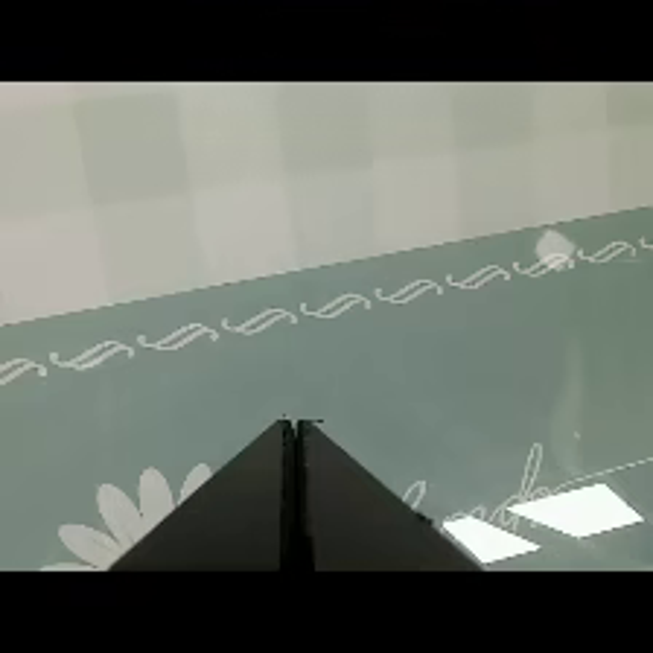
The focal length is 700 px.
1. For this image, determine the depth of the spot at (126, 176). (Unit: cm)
~27.1 cm
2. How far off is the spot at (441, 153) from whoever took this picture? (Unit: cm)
~30.6 cm
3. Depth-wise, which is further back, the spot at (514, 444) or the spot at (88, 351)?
the spot at (514, 444)
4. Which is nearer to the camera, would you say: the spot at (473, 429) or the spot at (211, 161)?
the spot at (211, 161)
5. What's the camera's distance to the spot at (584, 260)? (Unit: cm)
~33.8 cm
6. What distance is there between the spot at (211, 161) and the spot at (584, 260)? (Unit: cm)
~18.5 cm
